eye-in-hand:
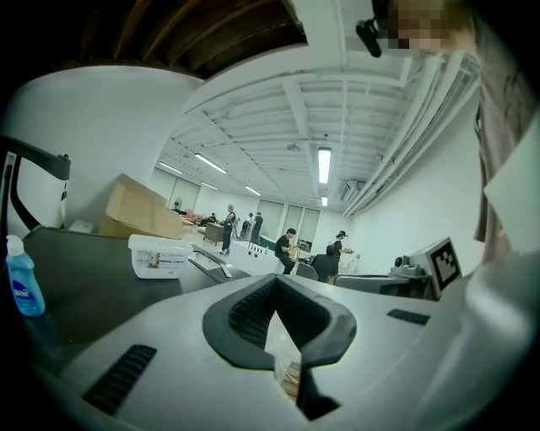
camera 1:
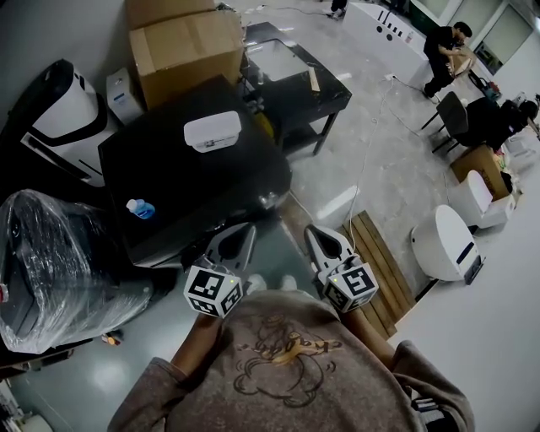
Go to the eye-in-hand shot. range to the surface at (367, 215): 3.18 m
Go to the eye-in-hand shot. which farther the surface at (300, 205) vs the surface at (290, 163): the surface at (300, 205)
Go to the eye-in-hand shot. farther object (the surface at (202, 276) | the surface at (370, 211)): the surface at (370, 211)
